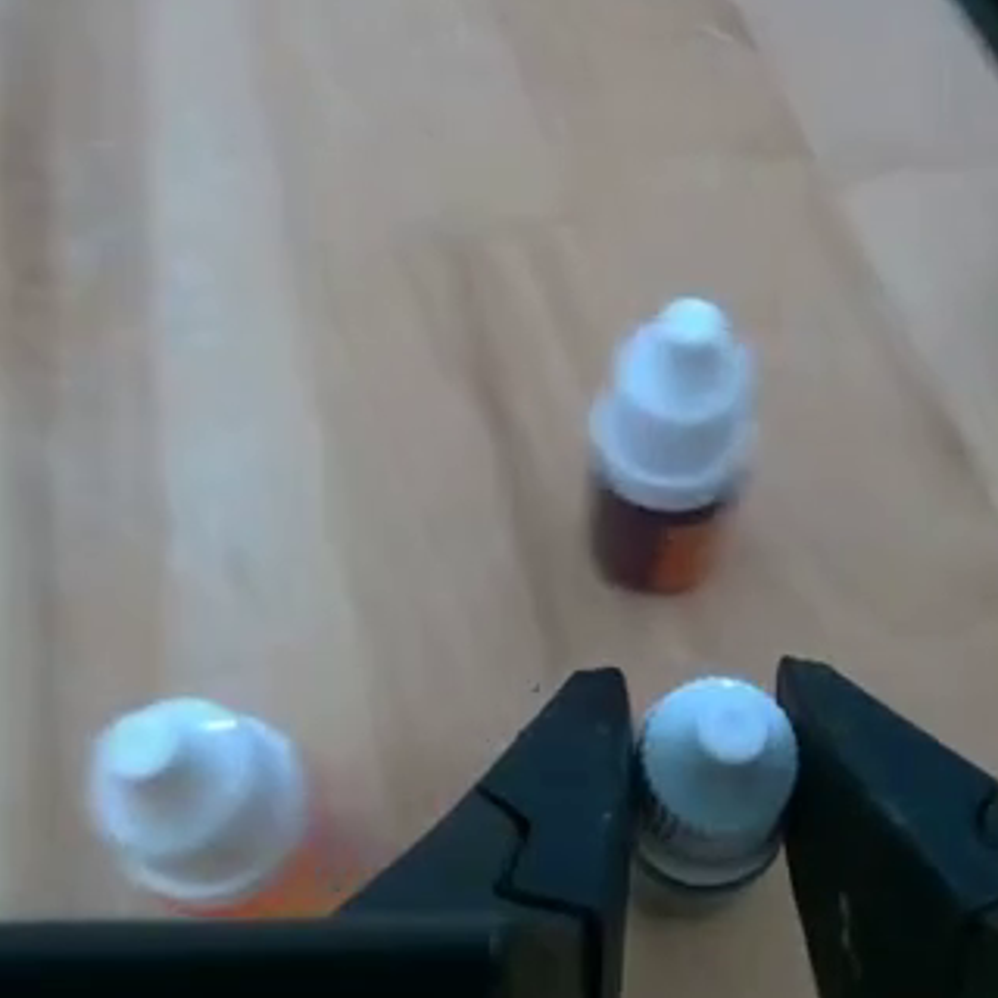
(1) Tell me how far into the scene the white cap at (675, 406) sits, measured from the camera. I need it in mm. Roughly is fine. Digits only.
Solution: 109
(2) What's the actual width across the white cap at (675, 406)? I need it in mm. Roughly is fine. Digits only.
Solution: 18
